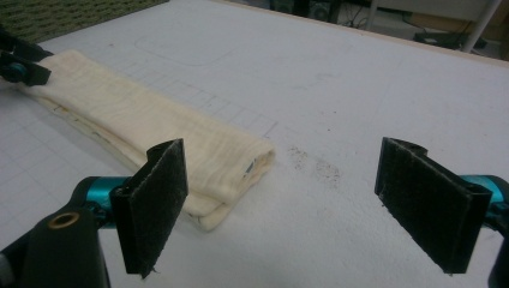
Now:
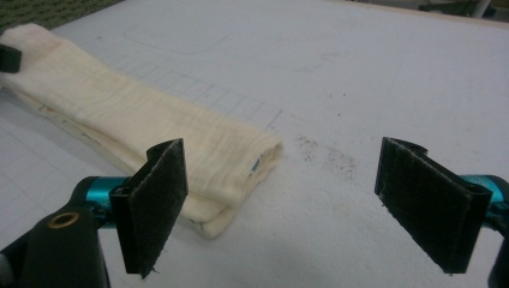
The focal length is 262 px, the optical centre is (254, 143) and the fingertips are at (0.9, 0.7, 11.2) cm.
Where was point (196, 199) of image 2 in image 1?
[195, 195]
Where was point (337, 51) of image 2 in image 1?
[332, 72]
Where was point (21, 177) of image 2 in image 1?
[34, 167]
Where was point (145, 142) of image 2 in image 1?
[151, 143]
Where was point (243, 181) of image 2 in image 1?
[237, 181]
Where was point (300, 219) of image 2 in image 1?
[287, 219]
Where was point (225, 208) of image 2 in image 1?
[220, 204]
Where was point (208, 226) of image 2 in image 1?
[205, 219]
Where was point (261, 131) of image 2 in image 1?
[256, 138]
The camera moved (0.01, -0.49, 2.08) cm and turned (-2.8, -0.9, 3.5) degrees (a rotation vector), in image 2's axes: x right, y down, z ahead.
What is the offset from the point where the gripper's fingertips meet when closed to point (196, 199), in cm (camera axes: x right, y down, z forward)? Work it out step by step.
Same point in image 1: (195, 195)
Lens distortion: small
With the camera's turn undone = (195, 195) rotated by (2.8, 0.9, -3.5) degrees = (203, 185)
Shift in y = 185 - 199 = -14 px
Pixels from centre = 185 - 143 = 42 px
Depth = (focal length * move down - pixels from centre * move ahead) / shift = (262 * (-0.49) - 42 * 2.08) / (-14) = (-128.38 - 87.36) / (-14) = -215.74 / (-14) = 15.4 cm
Right of the camera = (x - centre x) * depth / focal length = (196 - 254) * 15.4 / 262 = -3.4 cm
Down from the camera = (y - centre y) * depth / focal length = (199 - 143) * 15.4 / 262 = 3.3 cm
Offset = (right, down, depth) - fingertips = (-3.4, 3.3, 15.4) - (0.9, 0.7, 11.2) = (-4.3, 2.6, 4.2) cm
Between the fingers? no
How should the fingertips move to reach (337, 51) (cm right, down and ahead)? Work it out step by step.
Same point in image 1: (332, 72)
Lens distortion: small
With the camera's turn undone = (332, 72) rotated by (2.8, 0.9, -3.5) degrees = (333, 53)
Shift in x = 333 - 337 = -4 px, too small to triangulate
Depth ≈ 29.7 cm
Right of the camera ≈ 9.6 cm
Down from the camera ≈ -10.6 cm
Offset = (right, down, depth) - fingertips = (9.6, -10.6, 29.7) - (0.9, 0.7, 11.2) = (8.7, -11.3, 18.5) cm
Between the fingers? no
